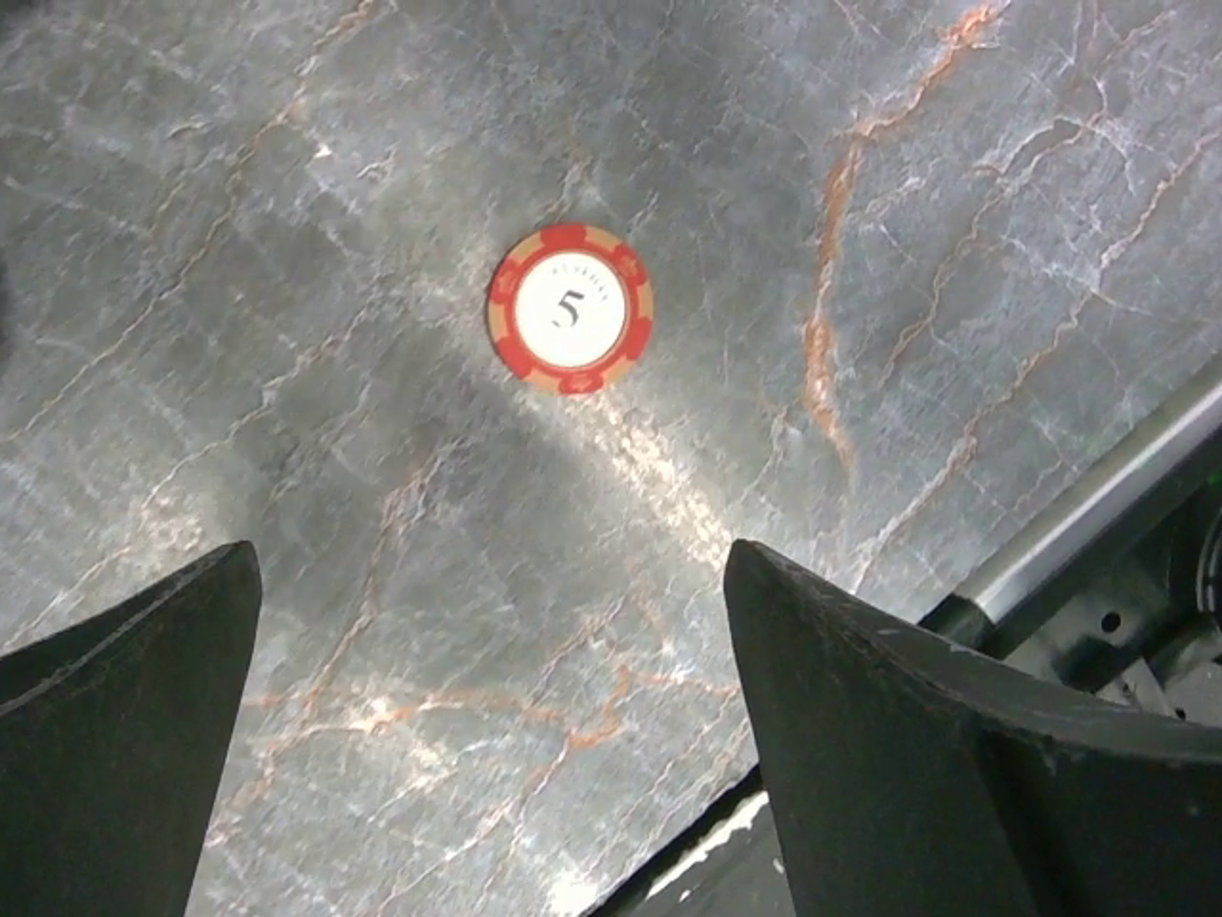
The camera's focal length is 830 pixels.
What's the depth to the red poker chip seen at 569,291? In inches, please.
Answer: Approx. 7.7 inches.
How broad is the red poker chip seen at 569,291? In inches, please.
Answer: Approx. 1.6 inches.
